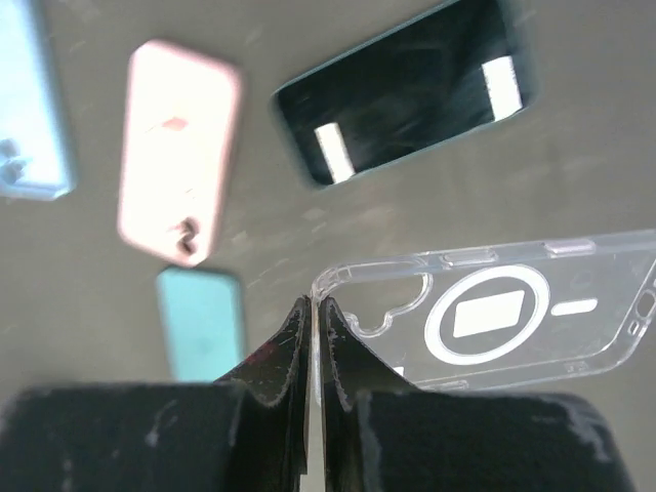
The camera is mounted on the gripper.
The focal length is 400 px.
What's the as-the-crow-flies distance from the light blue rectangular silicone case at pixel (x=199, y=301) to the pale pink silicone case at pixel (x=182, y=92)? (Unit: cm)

Approximately 16.7 cm.

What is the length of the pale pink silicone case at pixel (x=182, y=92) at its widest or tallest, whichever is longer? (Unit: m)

It comes to about 0.156 m.

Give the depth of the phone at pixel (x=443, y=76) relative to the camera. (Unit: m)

It's roughly 0.232 m from the lens.

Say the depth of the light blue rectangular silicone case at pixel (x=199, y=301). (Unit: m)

Depth: 0.341 m.

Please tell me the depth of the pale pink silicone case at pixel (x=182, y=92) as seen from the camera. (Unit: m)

Close to 0.267 m.

